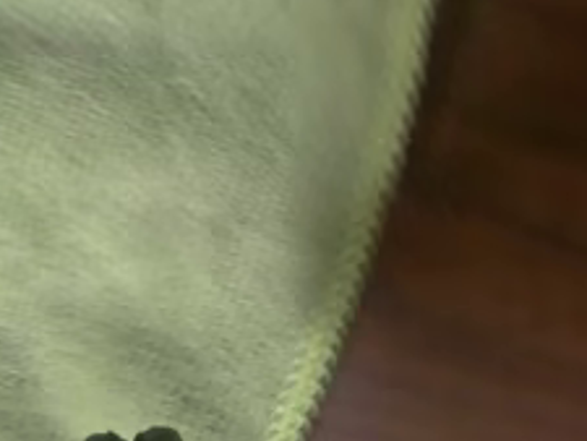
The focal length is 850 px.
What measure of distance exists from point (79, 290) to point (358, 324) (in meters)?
0.048

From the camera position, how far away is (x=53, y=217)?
0.145 metres

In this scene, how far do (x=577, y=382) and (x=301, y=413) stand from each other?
44mm

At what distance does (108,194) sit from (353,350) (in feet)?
0.160

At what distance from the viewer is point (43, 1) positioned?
14.0 centimetres

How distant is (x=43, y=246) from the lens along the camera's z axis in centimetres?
14.6

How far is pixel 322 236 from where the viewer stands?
14.4 centimetres

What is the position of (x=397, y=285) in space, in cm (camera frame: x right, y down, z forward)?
(1.6, 1.1, 14.5)

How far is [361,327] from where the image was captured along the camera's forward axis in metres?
0.146

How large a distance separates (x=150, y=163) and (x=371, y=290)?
1.67 inches

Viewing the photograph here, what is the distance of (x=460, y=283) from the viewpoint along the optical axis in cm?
14.5

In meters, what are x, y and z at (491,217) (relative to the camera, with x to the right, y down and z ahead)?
(0.030, -0.001, 0.143)

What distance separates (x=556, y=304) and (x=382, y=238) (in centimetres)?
2.8

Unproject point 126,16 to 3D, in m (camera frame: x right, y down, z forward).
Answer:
(-0.028, -0.035, 0.140)

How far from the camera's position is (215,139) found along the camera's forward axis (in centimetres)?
14.3

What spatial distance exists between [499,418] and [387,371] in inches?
0.74

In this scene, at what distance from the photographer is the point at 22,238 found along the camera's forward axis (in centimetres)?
14.6

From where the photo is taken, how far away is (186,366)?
0.484 feet
